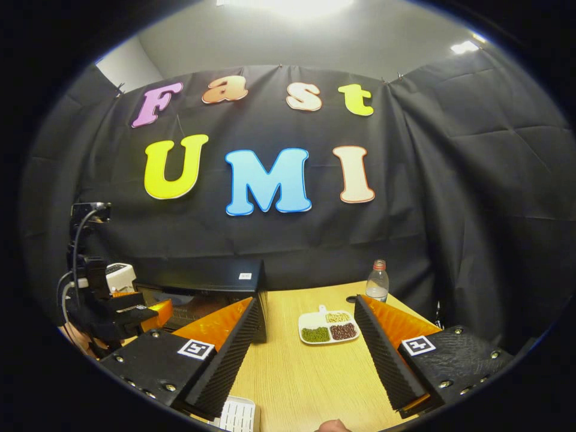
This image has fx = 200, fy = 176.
I want to know how far the oven seen at (199, 291) is from the camera. (Unit: m)
Around 0.338 metres.
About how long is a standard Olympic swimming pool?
50 metres
Where along the depth axis is the point at (372, 234), counting from the camera (m)?
The point at (372, 234) sits about 0.721 metres away.
How far does the oven seen at (199, 291) sit from the point at (308, 284) (m)?
0.450 metres or so.
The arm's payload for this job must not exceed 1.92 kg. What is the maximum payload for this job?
1.92 kg
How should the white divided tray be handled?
Keep it level so nothing spills
Is the point at (381, 231) nearer than 1 metre to the camera or not? Write 1 for yes and 0 for no.
1
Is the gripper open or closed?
Open
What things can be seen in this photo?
Gripper jaws, table, divided food tray, plastic bottle, black appliance, colourful letters, black cloth
